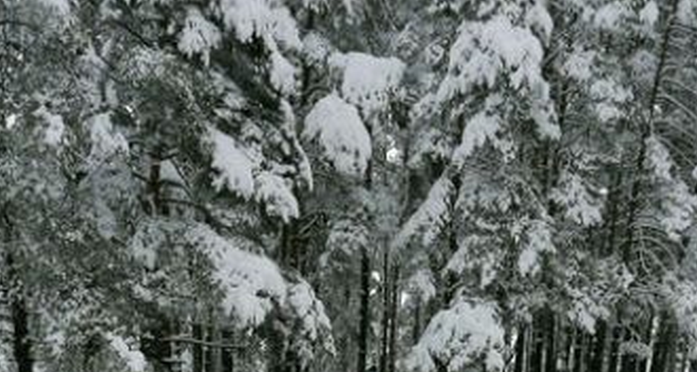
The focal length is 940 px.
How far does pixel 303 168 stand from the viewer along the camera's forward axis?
1691 cm

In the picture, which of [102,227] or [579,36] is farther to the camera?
[579,36]

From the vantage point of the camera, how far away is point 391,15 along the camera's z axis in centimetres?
2222

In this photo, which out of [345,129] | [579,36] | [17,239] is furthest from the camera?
[579,36]

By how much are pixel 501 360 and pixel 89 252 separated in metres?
8.67

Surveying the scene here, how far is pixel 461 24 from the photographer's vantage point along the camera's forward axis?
67.5 ft

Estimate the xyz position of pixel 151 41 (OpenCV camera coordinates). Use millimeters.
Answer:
(-3410, -2495, 15947)

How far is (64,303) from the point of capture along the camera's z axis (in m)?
14.2

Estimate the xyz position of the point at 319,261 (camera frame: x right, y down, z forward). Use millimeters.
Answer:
(-663, 1727, 21732)

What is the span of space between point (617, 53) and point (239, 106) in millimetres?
10972

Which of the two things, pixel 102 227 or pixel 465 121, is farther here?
pixel 465 121

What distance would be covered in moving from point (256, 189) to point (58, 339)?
3999mm

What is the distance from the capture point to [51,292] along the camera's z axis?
14191mm

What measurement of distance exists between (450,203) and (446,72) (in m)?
2.90

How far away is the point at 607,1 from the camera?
2187 centimetres

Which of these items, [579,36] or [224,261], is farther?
[579,36]

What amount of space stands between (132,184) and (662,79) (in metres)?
14.1

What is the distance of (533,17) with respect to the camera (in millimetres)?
19829

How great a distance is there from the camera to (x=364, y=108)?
18632mm

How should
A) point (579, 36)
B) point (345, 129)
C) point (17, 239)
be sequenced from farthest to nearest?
point (579, 36) > point (345, 129) > point (17, 239)

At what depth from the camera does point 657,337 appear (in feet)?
92.7

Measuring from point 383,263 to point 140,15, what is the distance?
460 inches

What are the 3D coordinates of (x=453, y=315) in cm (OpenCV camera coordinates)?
(214, 265, 1942)
